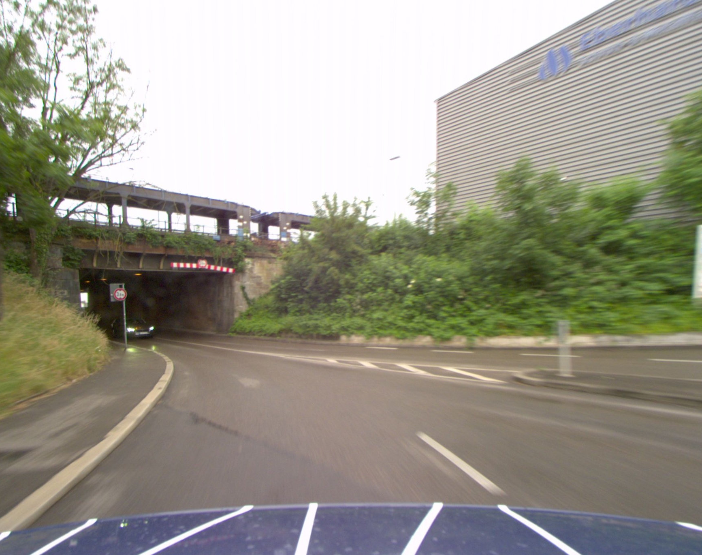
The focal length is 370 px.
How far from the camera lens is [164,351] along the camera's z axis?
55.4 feet

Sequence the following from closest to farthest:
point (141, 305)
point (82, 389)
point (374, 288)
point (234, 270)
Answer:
1. point (82, 389)
2. point (374, 288)
3. point (234, 270)
4. point (141, 305)

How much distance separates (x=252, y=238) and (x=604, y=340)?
2074 cm

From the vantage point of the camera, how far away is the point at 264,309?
23568 mm

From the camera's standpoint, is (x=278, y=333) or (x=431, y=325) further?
(x=278, y=333)

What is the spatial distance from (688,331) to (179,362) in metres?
17.3

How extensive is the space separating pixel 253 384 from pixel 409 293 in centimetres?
1061

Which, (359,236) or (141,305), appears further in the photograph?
(141,305)

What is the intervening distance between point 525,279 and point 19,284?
66.9 feet

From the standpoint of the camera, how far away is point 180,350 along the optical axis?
674 inches

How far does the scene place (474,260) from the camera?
779 inches

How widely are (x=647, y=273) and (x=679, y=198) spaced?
3.37m

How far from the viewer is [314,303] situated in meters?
21.1

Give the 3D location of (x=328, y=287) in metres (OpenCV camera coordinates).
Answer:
(-1.44, 0.60, 21.20)

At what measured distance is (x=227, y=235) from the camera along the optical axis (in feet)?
81.3

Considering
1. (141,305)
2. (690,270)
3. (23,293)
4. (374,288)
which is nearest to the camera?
(23,293)

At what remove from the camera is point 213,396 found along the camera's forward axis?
7.31 m

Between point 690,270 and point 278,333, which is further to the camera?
point 278,333

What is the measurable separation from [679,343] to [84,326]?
21098mm

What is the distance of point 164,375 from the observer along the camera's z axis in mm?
9285

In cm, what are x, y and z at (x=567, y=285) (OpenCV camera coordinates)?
(805, 37, 1493)

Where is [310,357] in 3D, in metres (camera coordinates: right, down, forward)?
(-1.59, 3.00, 13.50)

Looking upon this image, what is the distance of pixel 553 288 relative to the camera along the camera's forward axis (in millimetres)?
15761
